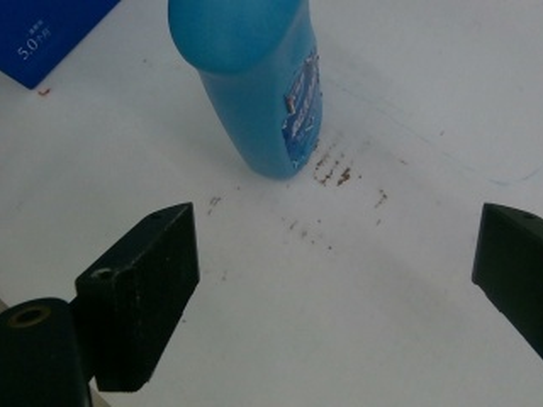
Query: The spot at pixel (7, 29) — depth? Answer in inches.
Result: Approx. 11.6 in.
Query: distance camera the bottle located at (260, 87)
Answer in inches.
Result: Approx. 6.5 in.
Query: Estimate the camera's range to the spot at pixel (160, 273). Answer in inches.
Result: Approx. 3.2 in.
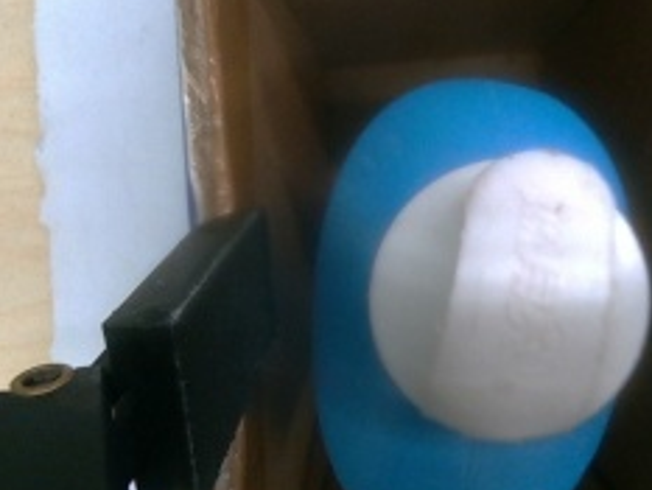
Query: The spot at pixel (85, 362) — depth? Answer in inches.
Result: Approx. 11.3 in.
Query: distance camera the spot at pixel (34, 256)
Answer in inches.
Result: Approx. 11.7 in.
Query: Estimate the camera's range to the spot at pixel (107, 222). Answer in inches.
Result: Approx. 11.1 in.
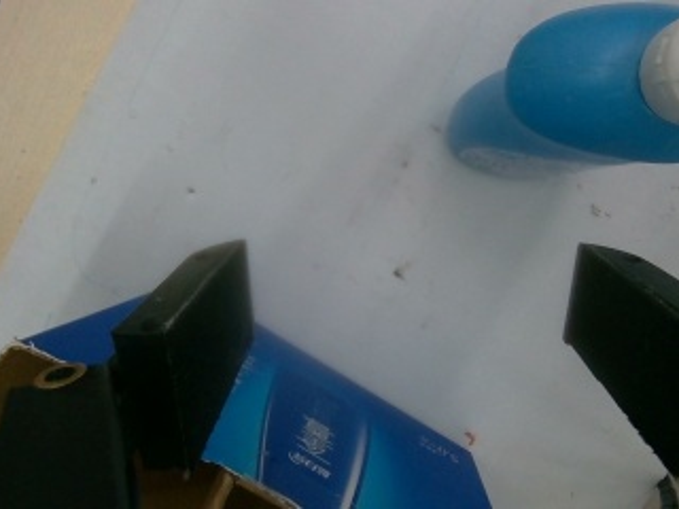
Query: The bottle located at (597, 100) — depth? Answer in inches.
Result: Approx. 5.8 in.
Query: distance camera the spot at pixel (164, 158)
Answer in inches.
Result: Approx. 12.8 in.
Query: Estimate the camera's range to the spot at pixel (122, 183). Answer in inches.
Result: Approx. 13.0 in.
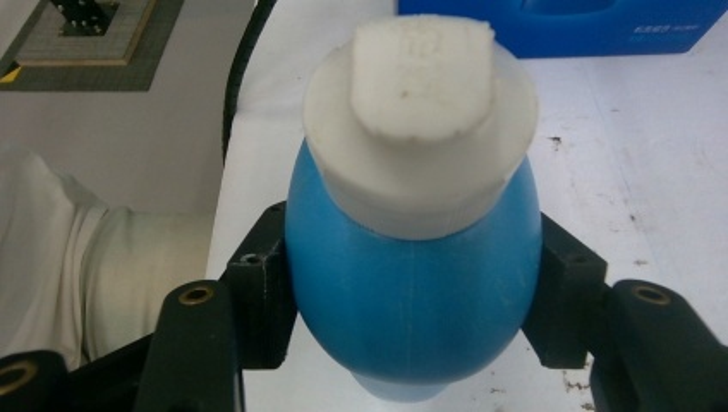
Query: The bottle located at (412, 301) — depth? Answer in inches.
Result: Approx. 2.7 in.
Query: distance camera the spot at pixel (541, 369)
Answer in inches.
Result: Approx. 8.5 in.
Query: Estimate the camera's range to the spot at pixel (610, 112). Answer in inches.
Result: Approx. 11.5 in.
